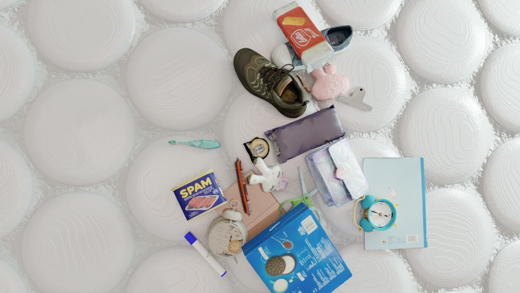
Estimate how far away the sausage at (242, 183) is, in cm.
97.0
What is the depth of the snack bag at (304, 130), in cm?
98.8
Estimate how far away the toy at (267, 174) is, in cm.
97.0
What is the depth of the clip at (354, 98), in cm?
102.3
